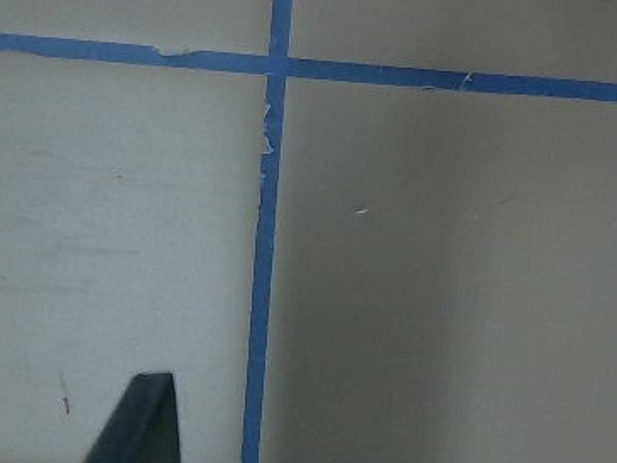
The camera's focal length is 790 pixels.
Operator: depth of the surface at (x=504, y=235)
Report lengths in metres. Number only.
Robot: 0.43
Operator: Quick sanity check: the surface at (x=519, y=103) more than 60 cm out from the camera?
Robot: No.
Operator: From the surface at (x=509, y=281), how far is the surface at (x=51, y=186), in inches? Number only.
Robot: 10
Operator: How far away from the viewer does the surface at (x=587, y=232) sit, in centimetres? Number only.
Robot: 43
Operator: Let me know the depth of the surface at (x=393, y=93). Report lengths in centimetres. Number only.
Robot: 41
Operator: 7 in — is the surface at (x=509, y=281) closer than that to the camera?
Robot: No.
